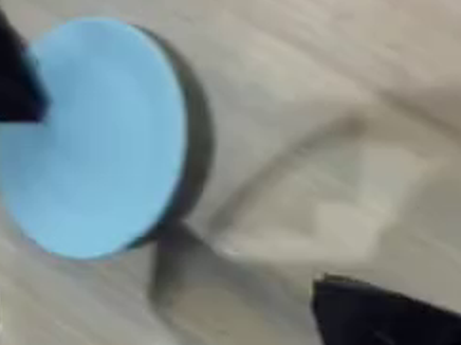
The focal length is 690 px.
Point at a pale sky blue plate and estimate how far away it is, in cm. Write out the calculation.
Position in the image: (90, 165)
Opposite edges: (45, 249), (143, 33)
Apparent size = sqrt((143 - 45)**2 + (249 - 33)**2) = 237 px
Physical size ~ 11.8 cm
Distance = focal length * physical size / apparent size = 690 * 11.8 / 237 = 34.4 cm
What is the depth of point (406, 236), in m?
0.31
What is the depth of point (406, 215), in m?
0.31
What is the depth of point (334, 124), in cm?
31.5
